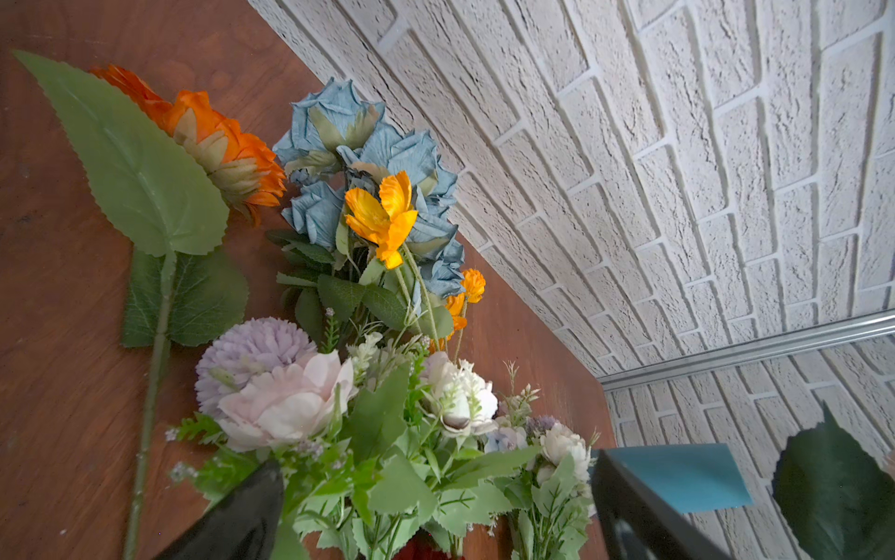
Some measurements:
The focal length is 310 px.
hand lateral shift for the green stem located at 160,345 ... Left by 148 millimeters
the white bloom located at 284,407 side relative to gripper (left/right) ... Left
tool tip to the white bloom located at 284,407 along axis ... 38 millimeters
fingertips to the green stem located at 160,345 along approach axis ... 79 millimeters
